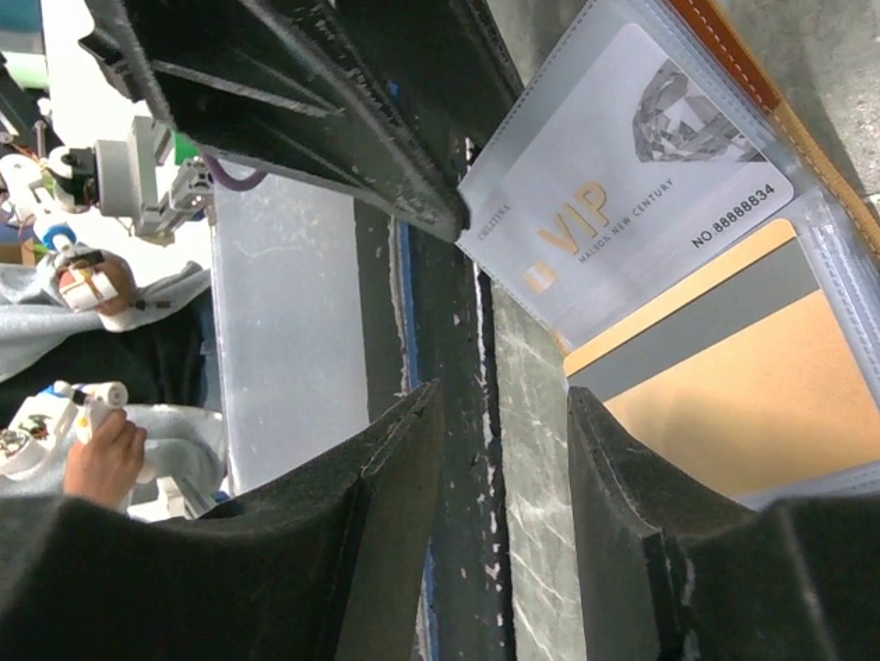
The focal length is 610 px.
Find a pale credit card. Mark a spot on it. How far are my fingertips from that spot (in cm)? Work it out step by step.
Where the fingertips would meet: pixel (501, 399), depth ≈ 14.9 cm
Pale credit card: pixel (639, 185), depth ≈ 15.2 cm
Forward = object depth − fingertip depth = 15.2 − 14.9 = 0.3 cm
Right of the fingertips ≈ 3.4 cm
Down from the fingertips ≈ -5.3 cm
Total distance = √(forward² + right² + down²) = √(0.3² + 3.4² + (-5.3)²) = 6.3 cm
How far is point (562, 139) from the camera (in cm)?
15.7
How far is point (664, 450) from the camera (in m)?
0.16
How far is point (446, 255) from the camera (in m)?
0.28
